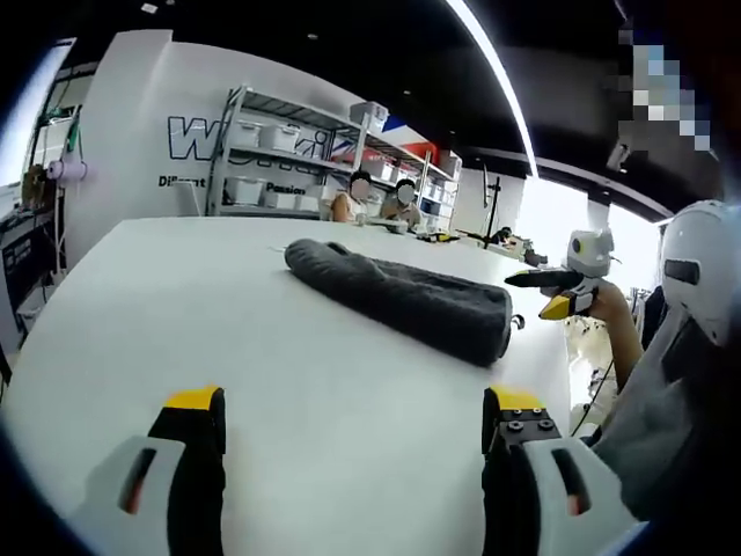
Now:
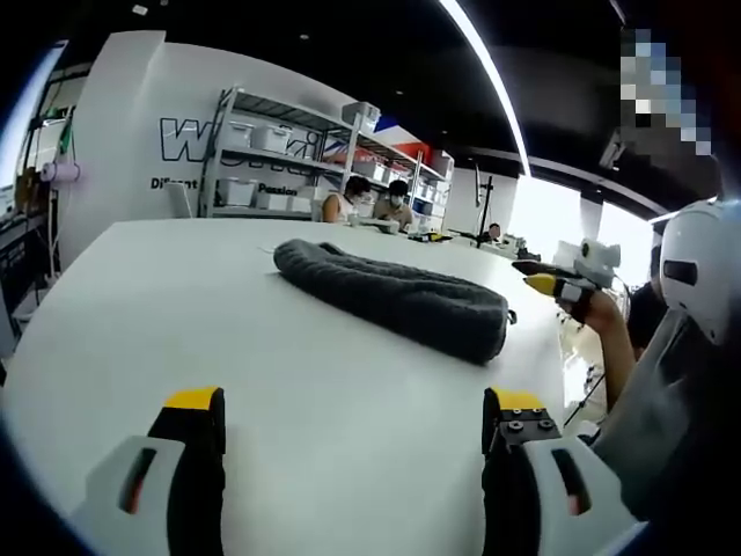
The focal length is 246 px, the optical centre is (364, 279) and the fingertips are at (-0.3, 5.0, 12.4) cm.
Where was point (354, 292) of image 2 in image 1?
[361, 292]
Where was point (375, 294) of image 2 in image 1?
[382, 294]
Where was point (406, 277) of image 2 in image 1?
[412, 278]
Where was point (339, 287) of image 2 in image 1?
[346, 287]
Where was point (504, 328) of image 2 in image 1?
[508, 330]
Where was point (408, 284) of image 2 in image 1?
[413, 285]
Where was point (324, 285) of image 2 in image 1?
[332, 284]
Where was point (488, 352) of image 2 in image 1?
[491, 354]
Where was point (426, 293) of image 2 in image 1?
[431, 294]
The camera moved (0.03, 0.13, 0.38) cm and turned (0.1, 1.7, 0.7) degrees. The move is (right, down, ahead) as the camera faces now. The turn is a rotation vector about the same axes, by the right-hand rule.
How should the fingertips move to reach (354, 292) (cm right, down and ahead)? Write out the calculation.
Same point in image 1: (361, 292)
Lens distortion: small
Corrected for the turn = (361, 292) rotated by (-0.1, -1.7, -0.7) degrees = (354, 293)
Parallax in y = 293 - 292 = 1 px, too small to triangulate
Depth ~ 29.2 cm
Right of the camera = (x - centre x) * depth / focal length = (354 - 364) * 29.2 / 246 = -1.2 cm
Down from the camera = (y - centre y) * depth / focal length = (292 - 279) * 29.2 / 246 = 1.5 cm
From the fingertips = (right, down, depth) - fingertips = (-1.2, 1.5, 29.2) - (-0.3, 5.0, 12.4) = (-0.9, -3.5, 16.8) cm
Between the fingers? no
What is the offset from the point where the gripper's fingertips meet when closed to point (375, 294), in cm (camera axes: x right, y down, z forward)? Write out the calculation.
Same point in image 1: (382, 294)
Lens distortion: small
Corrected for the turn = (382, 294) rotated by (-0.1, -1.7, -0.7) degrees = (375, 294)
Parallax in x = 375 - 375 = 0 px, too small to triangulate
Depth ~ 28.0 cm
Right of the camera = (x - centre x) * depth / focal length = (375 - 364) * 28.0 / 246 = 1.3 cm
Down from the camera = (y - centre y) * depth / focal length = (294 - 279) * 28.0 / 246 = 1.7 cm
From the fingertips = (right, down, depth) - fingertips = (1.3, 1.7, 28.0) - (-0.3, 5.0, 12.4) = (1.6, -3.3, 15.6) cm
Between the fingers? no
